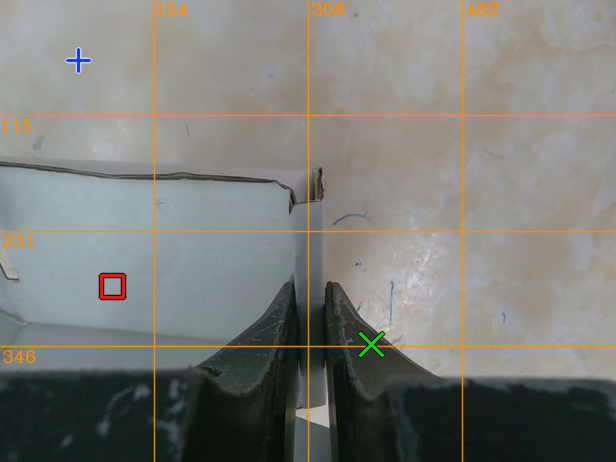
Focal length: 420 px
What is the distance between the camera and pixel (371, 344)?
9 centimeters

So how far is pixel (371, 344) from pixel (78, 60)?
24 centimeters

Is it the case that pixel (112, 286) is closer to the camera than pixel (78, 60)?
Yes

